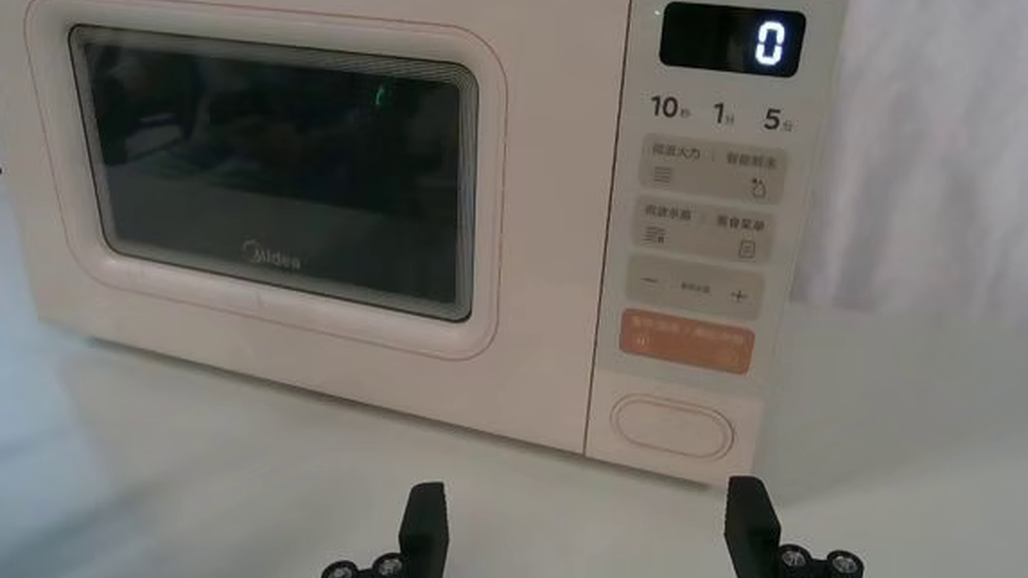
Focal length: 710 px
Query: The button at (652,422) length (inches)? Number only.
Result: 2.3
